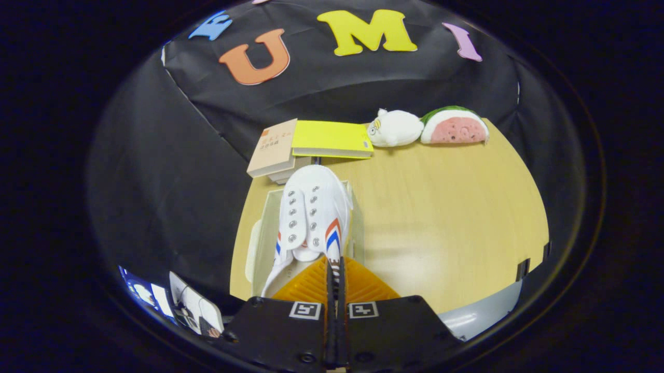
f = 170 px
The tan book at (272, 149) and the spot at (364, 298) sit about 54.3 cm from each other.
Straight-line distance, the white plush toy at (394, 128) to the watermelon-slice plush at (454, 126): 22.0 cm.
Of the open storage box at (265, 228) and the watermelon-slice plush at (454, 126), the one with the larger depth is the watermelon-slice plush.
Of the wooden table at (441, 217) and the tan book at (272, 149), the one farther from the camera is the tan book.
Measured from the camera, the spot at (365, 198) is 46.6 cm away.
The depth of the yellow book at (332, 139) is 52.1 cm.
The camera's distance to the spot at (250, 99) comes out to 57.9 cm.
